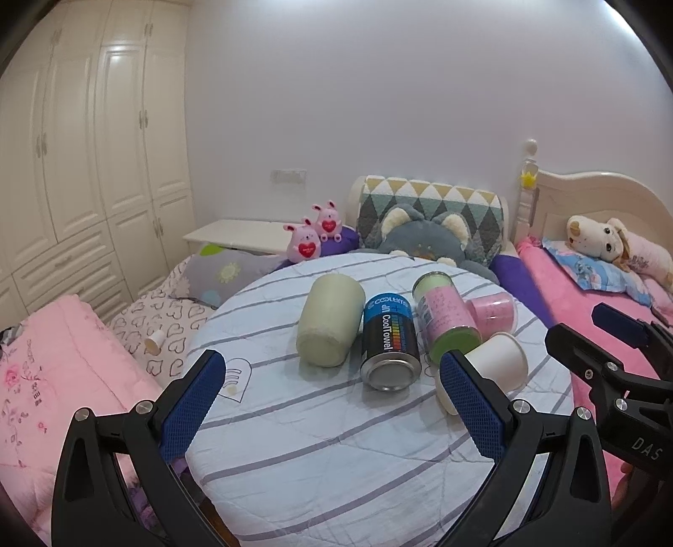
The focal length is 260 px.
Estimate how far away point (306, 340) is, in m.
0.28
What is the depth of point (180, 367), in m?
0.81
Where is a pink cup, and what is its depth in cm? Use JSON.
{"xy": [494, 312], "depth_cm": 30.3}
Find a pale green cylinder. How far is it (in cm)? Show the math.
Pixel: (335, 301)
Endpoints: (302, 311), (358, 329)
Span in pixels = sqrt((358 - 302)^2 + (329 - 311)^2) = 59 px
Real span: about 7.0 cm
Depth = focal length * real span / span in pixels = 260 * 7.0 / 59 = 30.8 cm
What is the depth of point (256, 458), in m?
0.19
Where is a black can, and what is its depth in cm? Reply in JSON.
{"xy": [391, 359], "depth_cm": 24.2}
